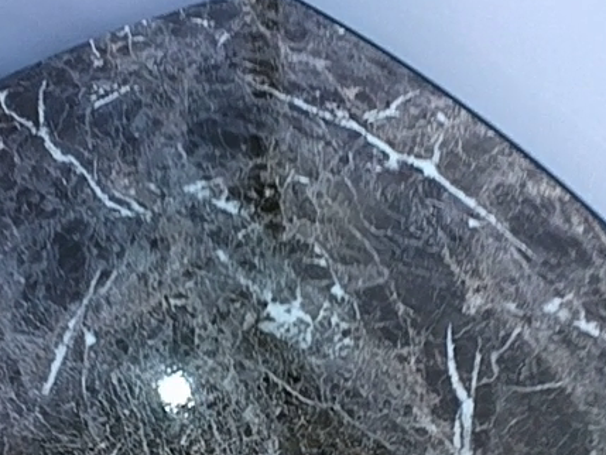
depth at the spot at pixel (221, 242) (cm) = 30
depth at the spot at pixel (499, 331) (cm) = 27
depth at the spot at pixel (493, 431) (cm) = 23
